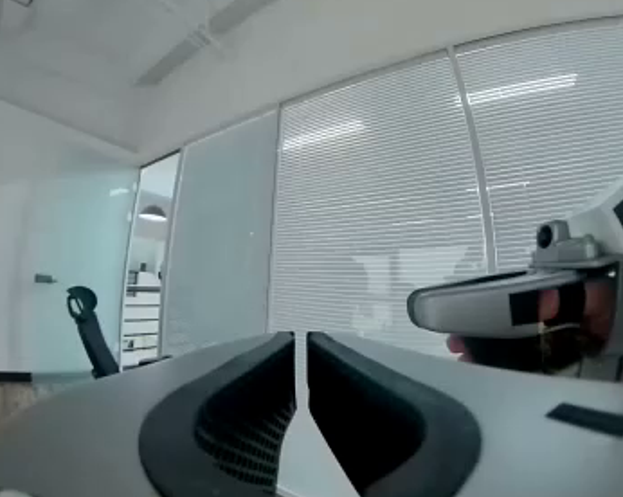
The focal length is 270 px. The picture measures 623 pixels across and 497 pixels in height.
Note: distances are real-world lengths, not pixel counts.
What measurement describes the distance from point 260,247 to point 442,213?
1.000 m

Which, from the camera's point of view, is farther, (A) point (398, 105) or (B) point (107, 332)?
(B) point (107, 332)

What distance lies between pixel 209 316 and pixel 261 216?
2.525 ft

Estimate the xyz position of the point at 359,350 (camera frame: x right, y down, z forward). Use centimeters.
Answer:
(1.8, 3.9, 10.2)

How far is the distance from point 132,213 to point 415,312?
10.567ft

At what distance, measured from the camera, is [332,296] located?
1332 millimetres

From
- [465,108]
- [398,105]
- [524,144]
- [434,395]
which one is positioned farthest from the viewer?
[398,105]

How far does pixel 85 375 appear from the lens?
217.2 centimetres

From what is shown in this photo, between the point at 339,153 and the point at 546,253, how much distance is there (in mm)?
1310

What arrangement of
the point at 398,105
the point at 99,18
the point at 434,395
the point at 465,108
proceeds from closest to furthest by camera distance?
the point at 434,395, the point at 465,108, the point at 398,105, the point at 99,18

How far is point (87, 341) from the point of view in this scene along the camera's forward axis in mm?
1065

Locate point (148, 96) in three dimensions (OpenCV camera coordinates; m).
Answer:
(-2.040, -1.845, 2.701)

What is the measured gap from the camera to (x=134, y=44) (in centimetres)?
199.5

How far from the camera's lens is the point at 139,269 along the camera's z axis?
2.804 meters

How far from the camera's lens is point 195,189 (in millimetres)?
2025

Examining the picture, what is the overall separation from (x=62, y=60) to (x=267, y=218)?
2.927 metres

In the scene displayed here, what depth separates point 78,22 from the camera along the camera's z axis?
1539 mm

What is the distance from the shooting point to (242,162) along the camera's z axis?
1765 millimetres

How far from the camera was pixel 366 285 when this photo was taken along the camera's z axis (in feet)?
4.105

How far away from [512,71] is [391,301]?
3.943ft

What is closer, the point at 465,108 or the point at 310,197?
the point at 465,108

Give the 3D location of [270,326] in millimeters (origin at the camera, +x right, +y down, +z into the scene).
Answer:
(-219, 436, 1493)
